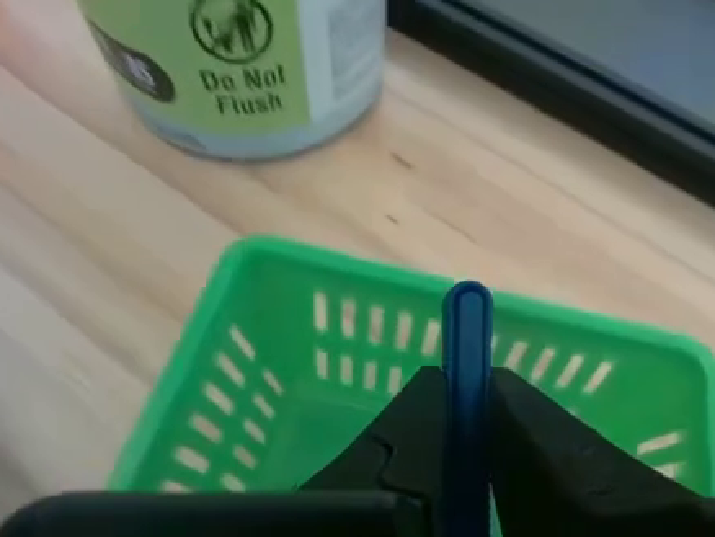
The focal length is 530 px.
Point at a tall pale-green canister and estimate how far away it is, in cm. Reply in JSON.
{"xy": [248, 74], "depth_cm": 17.2}
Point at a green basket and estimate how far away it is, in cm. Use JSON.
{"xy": [309, 337], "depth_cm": 14.3}
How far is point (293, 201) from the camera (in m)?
0.200
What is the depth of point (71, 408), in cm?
15.5
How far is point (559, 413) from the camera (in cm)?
8.2
